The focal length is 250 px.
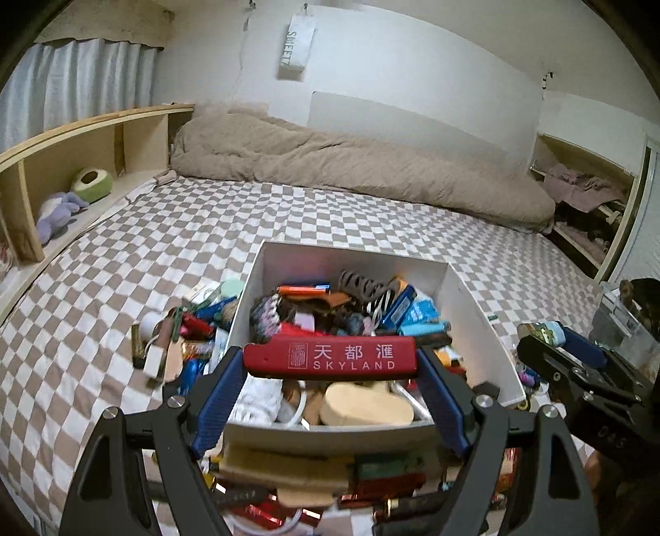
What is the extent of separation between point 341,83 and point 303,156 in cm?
48.3

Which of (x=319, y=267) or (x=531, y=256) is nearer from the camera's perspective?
(x=319, y=267)

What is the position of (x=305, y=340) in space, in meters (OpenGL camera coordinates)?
(-0.010, -0.026, -0.111)

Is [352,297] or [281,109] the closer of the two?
[352,297]

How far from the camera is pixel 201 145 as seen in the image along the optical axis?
80.1 centimetres

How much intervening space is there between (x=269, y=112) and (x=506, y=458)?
4.643 feet

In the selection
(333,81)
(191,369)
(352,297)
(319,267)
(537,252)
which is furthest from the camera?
(333,81)

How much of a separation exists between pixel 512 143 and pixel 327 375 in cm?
173.2

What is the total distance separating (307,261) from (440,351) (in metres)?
0.227

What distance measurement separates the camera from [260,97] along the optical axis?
0.953m

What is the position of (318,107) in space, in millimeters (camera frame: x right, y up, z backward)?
(-43, 841, -1007)

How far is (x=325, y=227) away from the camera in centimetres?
66.6

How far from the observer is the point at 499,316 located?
480 millimetres

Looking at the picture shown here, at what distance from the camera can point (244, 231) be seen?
1.948 ft

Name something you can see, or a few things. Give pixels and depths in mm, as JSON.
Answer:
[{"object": "brown-and-white checked cover", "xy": [123, 264], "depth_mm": 398}, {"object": "red lighter-shaped bar", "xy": [330, 356], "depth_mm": 106}]

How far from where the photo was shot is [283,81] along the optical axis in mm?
915

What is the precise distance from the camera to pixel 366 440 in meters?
0.184

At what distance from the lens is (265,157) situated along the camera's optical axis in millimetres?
879
